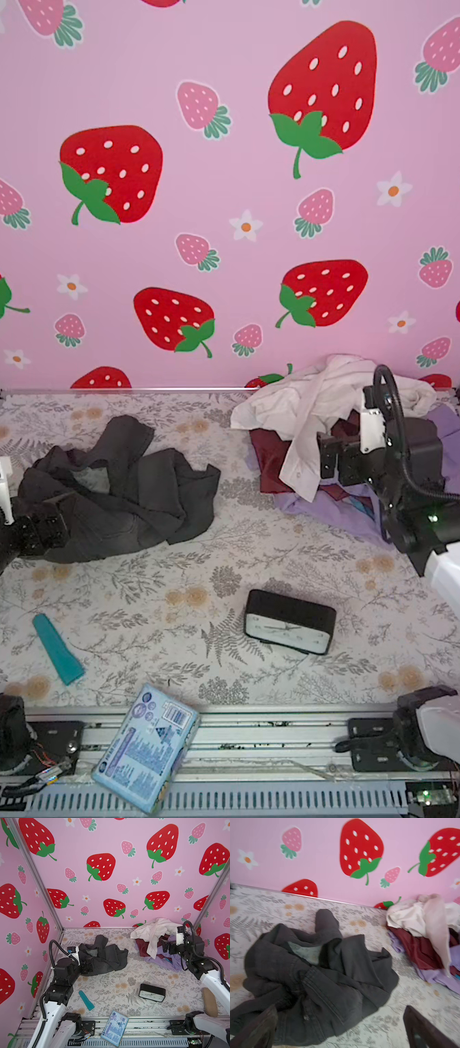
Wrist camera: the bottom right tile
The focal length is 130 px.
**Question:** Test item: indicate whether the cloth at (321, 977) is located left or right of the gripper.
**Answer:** Left

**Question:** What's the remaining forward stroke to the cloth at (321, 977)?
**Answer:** 10.1 cm

